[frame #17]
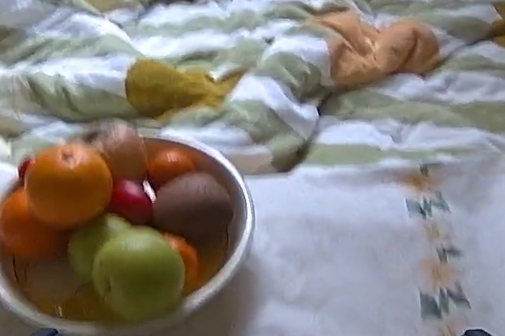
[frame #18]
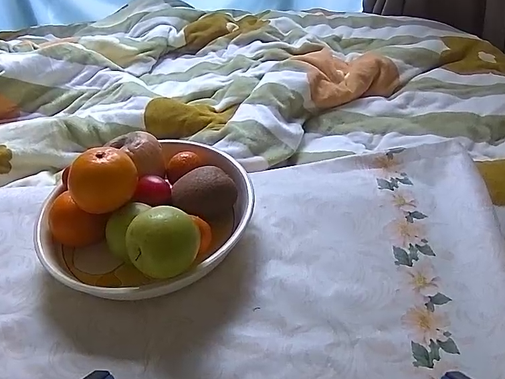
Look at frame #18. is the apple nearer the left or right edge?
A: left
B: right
A: left
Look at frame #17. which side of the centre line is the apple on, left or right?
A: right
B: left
B: left
